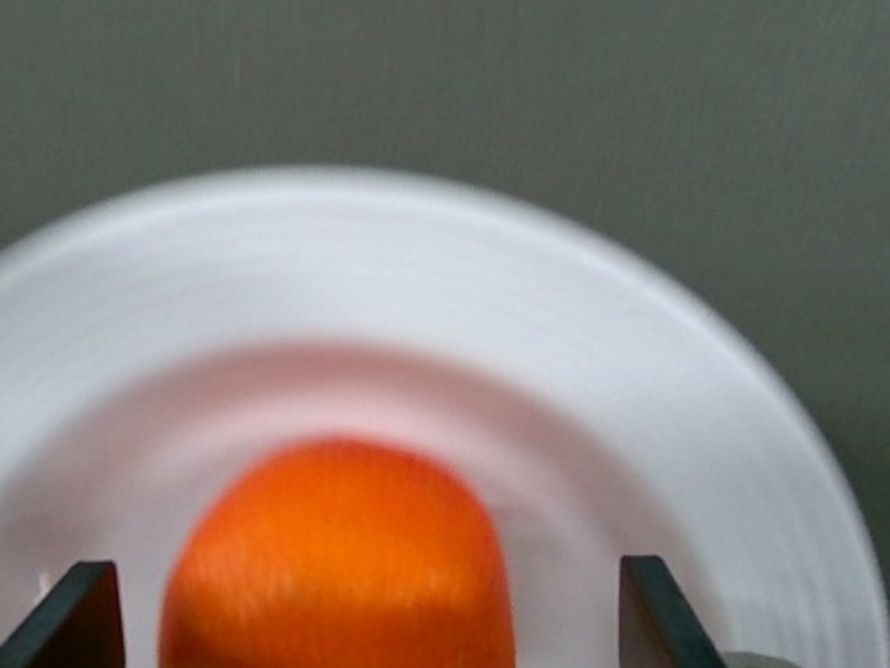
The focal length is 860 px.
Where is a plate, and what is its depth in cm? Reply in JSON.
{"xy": [71, 404], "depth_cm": 16.6}
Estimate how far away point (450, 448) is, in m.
0.181
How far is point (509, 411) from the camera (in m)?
0.172
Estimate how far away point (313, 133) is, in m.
0.182
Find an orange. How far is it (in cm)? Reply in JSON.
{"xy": [335, 662], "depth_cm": 13.6}
